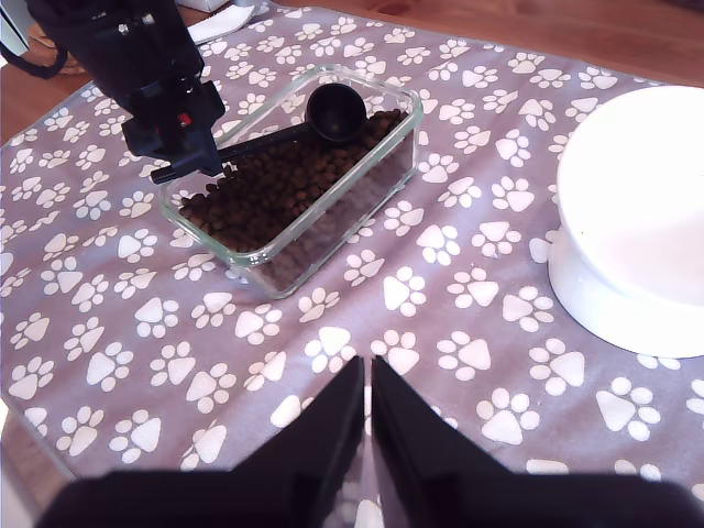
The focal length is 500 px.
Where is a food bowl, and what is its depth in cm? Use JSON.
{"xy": [638, 210], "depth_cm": 29.4}
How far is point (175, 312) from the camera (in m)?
0.367
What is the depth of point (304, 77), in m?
0.427
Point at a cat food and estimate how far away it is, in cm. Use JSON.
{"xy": [276, 182], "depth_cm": 37.6}
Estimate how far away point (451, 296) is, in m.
0.332
